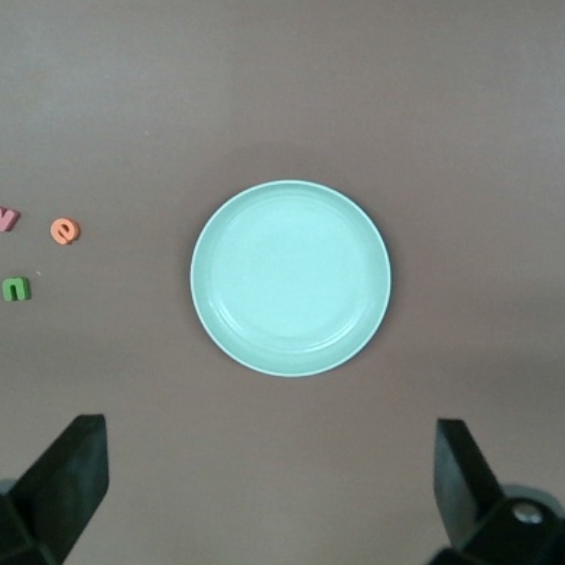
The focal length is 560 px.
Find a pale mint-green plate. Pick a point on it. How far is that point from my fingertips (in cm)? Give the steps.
Where the fingertips would meet: pixel (275, 431), depth ≈ 16.4 cm
Pale mint-green plate: pixel (291, 262), depth ≈ 57.0 cm
Forward = object depth - fingertip depth = 57.0 - 16.4 = 40.6 cm
Right of the fingertips ≈ -1.1 cm
Down from the fingertips ≈ -2.5 cm
Total distance = √(forward² + right² + down²) = √(40.6² + (-1.1)² + (-2.5)²) = 40.7 cm
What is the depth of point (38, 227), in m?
0.581
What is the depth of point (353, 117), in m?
0.555
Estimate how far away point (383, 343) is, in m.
0.581
